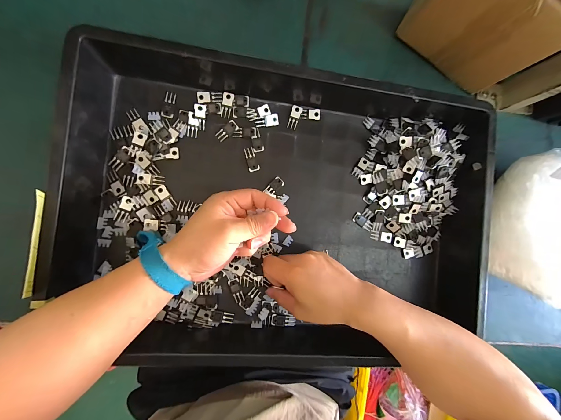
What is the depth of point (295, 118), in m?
0.364
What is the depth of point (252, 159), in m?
0.355
